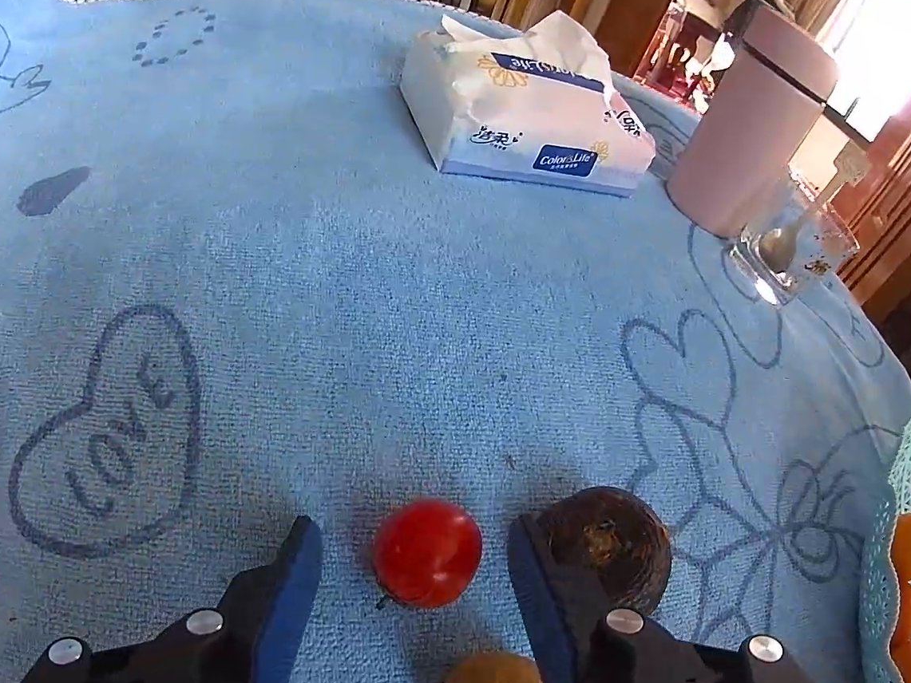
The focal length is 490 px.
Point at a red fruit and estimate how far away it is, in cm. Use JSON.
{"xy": [427, 554], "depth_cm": 11.0}
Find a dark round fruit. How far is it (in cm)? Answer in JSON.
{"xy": [611, 546], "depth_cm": 11.9}
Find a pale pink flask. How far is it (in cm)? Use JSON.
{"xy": [750, 123], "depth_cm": 20.3}
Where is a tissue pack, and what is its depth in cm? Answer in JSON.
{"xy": [522, 108], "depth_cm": 19.3}
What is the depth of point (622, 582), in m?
0.115
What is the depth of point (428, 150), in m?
0.218
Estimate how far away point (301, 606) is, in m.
0.096
